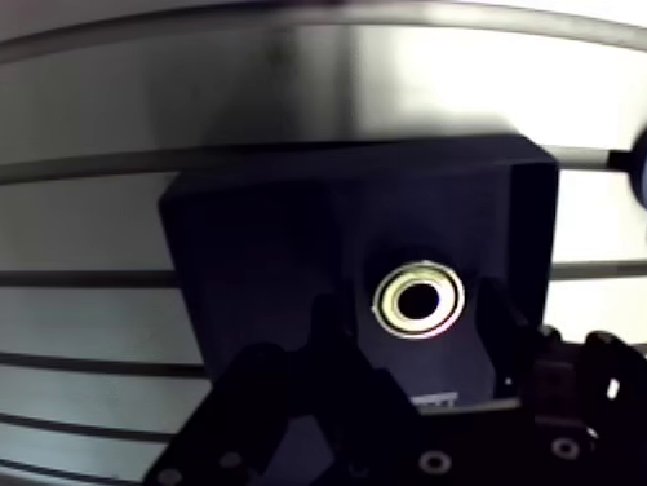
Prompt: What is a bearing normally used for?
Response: It lets a part such as a shaft turn smoothly with little friction.

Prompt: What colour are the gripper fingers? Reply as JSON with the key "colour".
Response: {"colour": "black"}

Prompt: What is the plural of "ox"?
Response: Oxen

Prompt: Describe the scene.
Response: A wrist or gripper camera looks down at a dark, open box holding a shiny metal ring. The box rests on a pale surface crossed by dark grooves. Dark gripper fingers reach in from the bottom of the view.

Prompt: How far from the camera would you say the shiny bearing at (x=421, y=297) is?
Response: 178 mm

